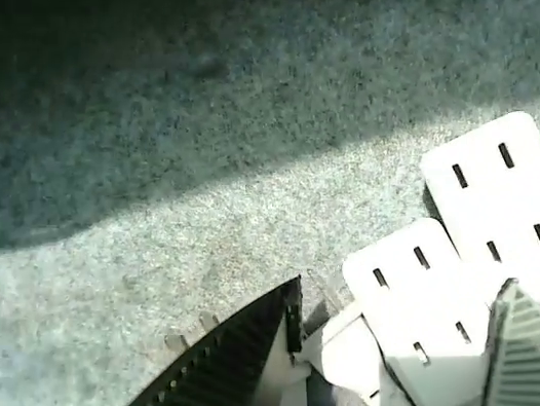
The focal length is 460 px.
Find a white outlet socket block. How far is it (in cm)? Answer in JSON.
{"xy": [417, 295], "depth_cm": 12.2}
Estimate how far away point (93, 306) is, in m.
0.14
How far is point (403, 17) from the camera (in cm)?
13.5
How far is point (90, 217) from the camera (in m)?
0.14
